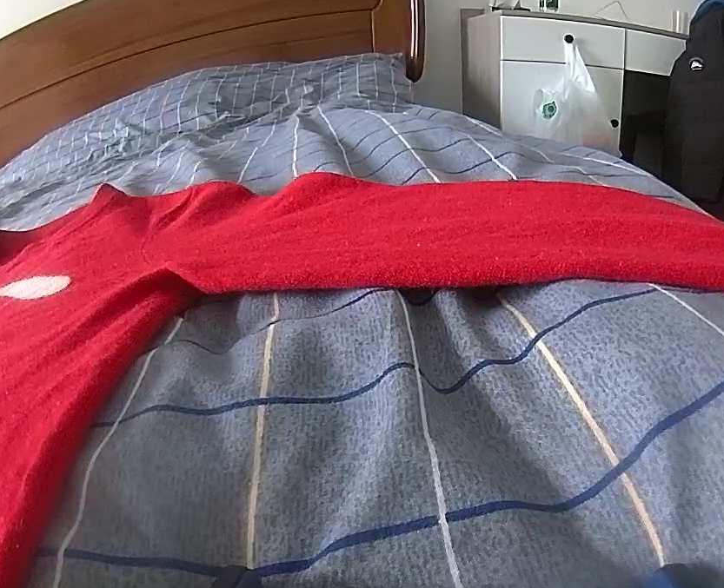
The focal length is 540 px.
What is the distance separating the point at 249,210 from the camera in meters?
0.341

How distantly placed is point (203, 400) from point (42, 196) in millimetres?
865

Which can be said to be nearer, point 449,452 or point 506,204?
point 449,452

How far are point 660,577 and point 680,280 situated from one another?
115mm

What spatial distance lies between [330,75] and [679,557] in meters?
1.558

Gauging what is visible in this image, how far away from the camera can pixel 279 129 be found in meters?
0.850

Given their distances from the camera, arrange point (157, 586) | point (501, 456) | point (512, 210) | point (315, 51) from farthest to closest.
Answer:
point (315, 51) > point (512, 210) > point (501, 456) > point (157, 586)

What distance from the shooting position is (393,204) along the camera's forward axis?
0.269 metres

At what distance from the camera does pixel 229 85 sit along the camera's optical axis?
1406 millimetres

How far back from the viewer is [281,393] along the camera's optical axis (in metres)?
0.153

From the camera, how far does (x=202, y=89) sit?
1.379 m

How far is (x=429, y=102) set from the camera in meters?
1.924

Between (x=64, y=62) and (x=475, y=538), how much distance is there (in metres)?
2.094

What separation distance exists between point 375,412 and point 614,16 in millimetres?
2194

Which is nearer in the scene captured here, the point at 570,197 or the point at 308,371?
the point at 308,371

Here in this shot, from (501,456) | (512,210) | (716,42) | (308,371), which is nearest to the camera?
(501,456)

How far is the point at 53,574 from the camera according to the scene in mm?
97

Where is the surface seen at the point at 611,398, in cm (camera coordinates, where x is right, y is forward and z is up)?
(6.2, 12.1, -2.4)

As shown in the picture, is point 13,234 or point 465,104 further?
point 465,104

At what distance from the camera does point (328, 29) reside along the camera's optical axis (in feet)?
5.526

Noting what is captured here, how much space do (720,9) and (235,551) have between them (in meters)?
1.882

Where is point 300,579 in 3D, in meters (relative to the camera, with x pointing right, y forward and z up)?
(-0.014, 0.094, -0.055)

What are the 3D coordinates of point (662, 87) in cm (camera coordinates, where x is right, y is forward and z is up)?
(93.9, 150.6, 75.5)
